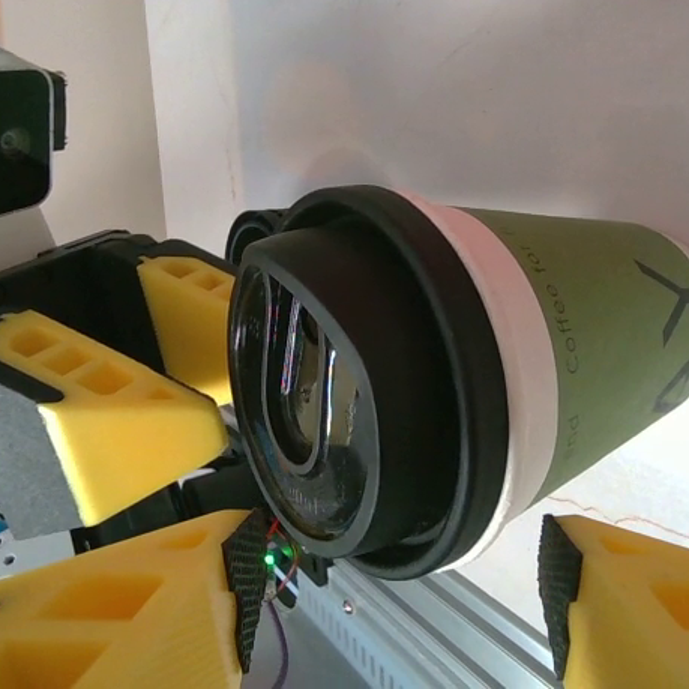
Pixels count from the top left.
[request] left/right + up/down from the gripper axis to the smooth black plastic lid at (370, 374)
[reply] You'd move 0.2 in to the left and 0.9 in up.
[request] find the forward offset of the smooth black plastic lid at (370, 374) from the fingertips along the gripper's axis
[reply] Roughly 0.5 in ahead of the tips.
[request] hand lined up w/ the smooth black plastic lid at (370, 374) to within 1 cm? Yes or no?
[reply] No.
